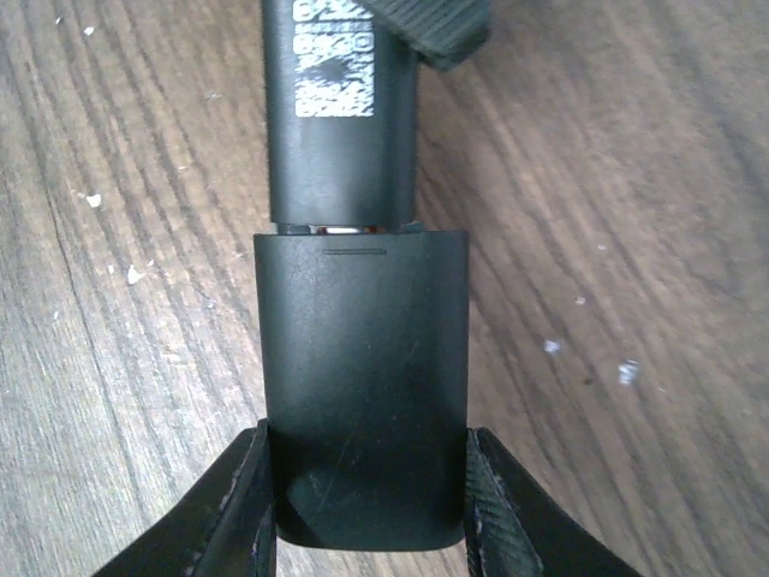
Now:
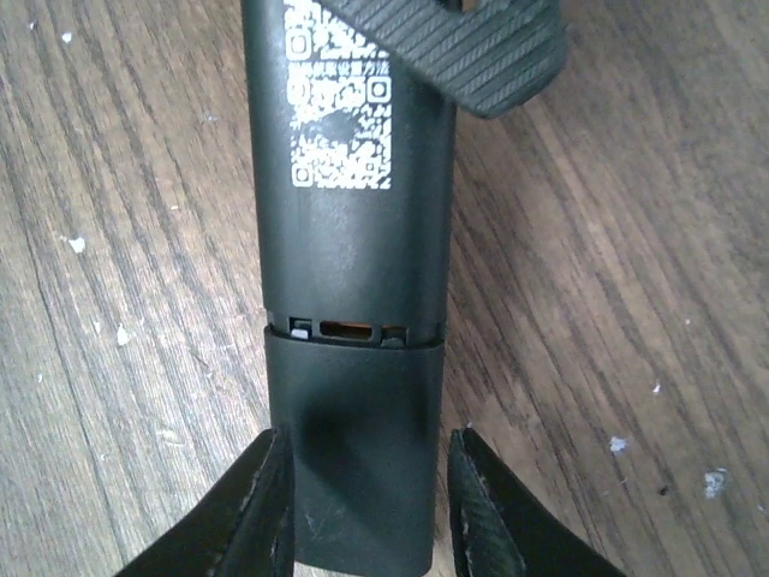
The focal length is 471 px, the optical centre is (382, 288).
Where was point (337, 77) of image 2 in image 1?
[332, 33]
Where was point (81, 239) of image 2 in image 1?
[97, 196]
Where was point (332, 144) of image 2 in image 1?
[328, 83]
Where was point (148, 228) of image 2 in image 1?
[158, 185]
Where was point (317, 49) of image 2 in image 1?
[318, 13]
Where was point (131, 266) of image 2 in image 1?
[142, 217]
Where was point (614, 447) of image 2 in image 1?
[549, 349]
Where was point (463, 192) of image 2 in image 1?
[423, 152]
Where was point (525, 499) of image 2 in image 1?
on the gripper
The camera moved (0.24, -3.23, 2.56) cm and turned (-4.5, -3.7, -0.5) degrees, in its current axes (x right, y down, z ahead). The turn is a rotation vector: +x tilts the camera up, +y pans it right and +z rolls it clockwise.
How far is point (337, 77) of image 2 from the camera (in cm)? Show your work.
Same point in image 1: (332, 33)
Lens distortion: small
With the camera's turn undone = (332, 33) rotated by (4.5, 3.7, 0.5) degrees = (363, -16)
Shift in y = -16 − 77 = -93 px
Pixels from centre = -16 − 288 = -304 px
Depth = (focal length × move down − pixels from centre × move ahead) ÷ shift = (471 × (-3.23) − (-304) × 2.56) ÷ (-93) = (-1521.33 − (-778.24)) ÷ (-93) = -743.09 ÷ (-93) = 8.0 cm
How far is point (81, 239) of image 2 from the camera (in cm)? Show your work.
Same point in image 1: (97, 196)
Lens distortion: small
With the camera's turn undone = (97, 196) rotated by (4.5, 3.7, 0.5) degrees = (133, 159)
Shift in y = 159 − 239 = -80 px
Pixels from centre = 159 − 288 = -129 px
Depth = (focal length × move down − pixels from centre × move ahead) ÷ shift = (471 × (-3.23) − (-129) × 2.56) ÷ (-80) = (-1521.33 − (-330.24)) ÷ (-80) = -1191.09 ÷ (-80) = 14.9 cm
